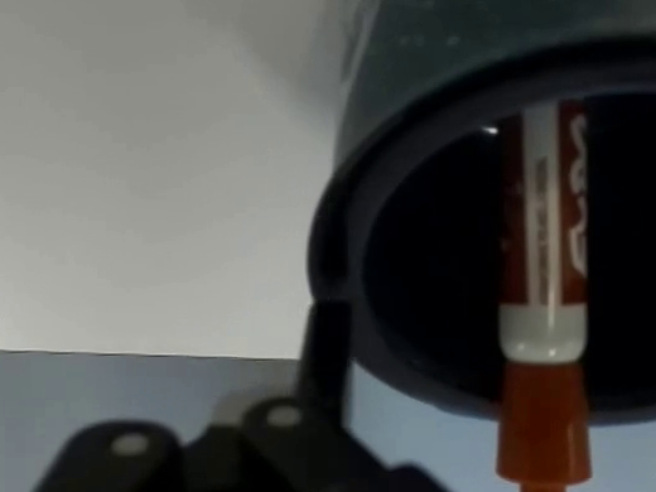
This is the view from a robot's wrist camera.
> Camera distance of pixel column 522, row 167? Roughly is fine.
approx. 17 cm
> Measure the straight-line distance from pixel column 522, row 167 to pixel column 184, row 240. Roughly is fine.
approx. 14 cm
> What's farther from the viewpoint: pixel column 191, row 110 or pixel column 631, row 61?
pixel column 191, row 110
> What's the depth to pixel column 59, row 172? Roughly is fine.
approx. 27 cm
